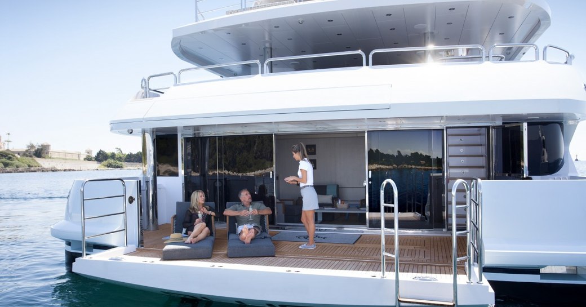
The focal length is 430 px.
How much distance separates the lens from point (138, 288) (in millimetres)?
5641

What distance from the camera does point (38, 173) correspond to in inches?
2442

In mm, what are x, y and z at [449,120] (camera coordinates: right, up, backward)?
(2460, 523, -6836)

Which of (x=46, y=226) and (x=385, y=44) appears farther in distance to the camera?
(x=46, y=226)

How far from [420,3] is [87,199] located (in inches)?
224

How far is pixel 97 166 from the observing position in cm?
6488

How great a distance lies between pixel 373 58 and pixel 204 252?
6.98 m

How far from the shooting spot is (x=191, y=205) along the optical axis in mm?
6570

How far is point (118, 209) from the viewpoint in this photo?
275 inches

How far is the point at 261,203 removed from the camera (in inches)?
262

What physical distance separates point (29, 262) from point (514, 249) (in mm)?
10676

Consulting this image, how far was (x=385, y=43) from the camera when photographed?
963 cm

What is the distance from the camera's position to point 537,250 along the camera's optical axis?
15.5 ft

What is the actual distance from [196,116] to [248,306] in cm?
278

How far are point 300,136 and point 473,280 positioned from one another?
26.1 feet

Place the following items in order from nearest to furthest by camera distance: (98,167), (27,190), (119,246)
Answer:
(119,246) → (27,190) → (98,167)

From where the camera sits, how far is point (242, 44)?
927cm

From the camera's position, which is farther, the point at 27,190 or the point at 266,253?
the point at 27,190

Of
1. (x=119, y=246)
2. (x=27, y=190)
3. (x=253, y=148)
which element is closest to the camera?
(x=119, y=246)

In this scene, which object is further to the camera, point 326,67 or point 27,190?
point 27,190

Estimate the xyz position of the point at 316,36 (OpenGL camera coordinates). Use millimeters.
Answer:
(483, 2365, -8766)

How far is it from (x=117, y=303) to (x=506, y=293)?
5.29 m

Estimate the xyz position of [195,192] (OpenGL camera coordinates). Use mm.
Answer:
(-1483, -598, -6590)
